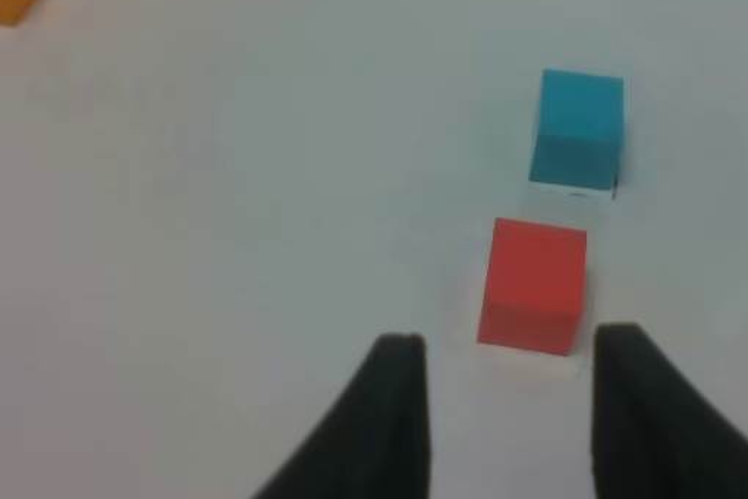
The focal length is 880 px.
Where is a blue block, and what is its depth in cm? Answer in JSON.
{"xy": [581, 124], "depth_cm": 40.3}
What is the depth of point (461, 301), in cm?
38.1
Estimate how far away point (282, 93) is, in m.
0.450
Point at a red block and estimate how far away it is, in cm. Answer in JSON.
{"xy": [533, 307], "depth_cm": 34.1}
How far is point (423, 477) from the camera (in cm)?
10.9
